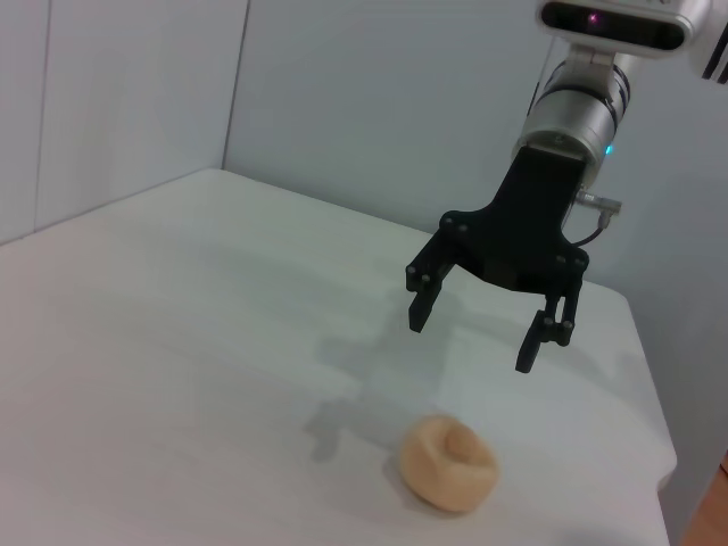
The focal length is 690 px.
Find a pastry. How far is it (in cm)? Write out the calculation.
Pixel: (448, 462)
Endpoints: (406, 433), (487, 496)
Size in the image = sqrt((487 - 406)**2 + (496 - 433)**2) = 103 px
Real size ~ 6.1 cm
Distance from the camera = focal length * real size / size in the image = 690 * 6.1 / 103 = 40.9 cm
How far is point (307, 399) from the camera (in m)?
0.498
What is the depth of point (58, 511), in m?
0.354
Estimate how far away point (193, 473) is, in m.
0.401
